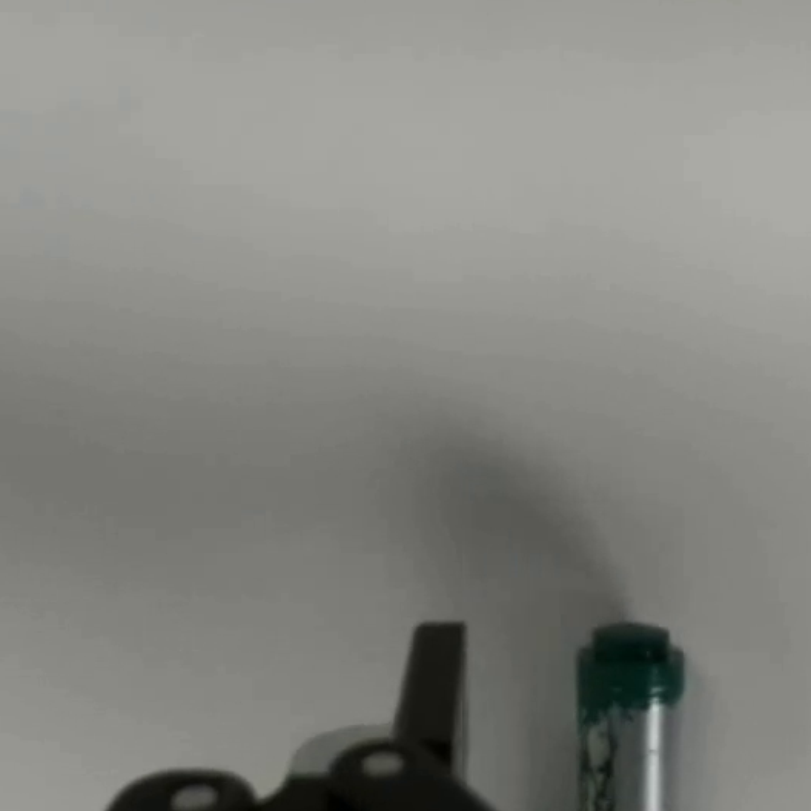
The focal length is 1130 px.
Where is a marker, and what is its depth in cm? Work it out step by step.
Location: (630, 661)
Edges: (579, 772), (675, 772)
Size in pixels = 675 - 579 = 96 px
Real size ≈ 1.7 cm
Distance from the camera = focal length * real size / size in pixels = 1130 * 1.7 / 96 = 20.0 cm
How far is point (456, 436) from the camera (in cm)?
20.5
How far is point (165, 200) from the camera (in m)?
0.196
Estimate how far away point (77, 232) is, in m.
0.197
